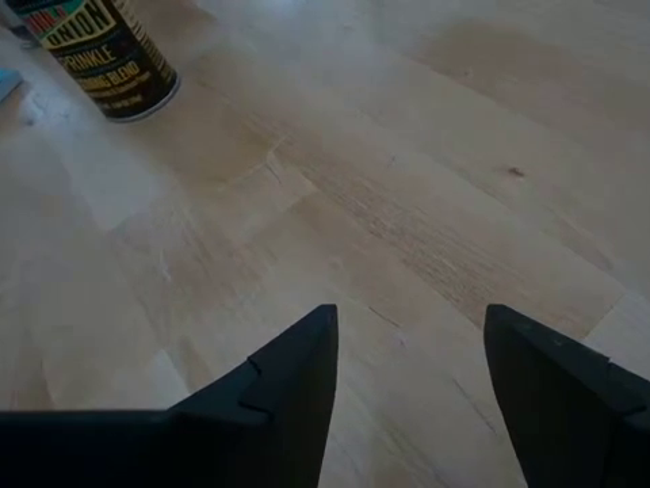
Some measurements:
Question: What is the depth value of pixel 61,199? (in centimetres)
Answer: 23.9 centimetres.

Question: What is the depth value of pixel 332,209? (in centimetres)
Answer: 18.6 centimetres.

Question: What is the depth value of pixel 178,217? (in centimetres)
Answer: 20.9 centimetres.

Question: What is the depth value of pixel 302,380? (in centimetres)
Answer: 7.1 centimetres.

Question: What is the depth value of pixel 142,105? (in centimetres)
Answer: 25.8 centimetres.

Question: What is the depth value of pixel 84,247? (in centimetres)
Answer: 21.4 centimetres.

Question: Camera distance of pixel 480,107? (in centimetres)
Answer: 19.5 centimetres.

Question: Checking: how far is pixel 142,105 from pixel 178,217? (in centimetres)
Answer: 9.0 centimetres.

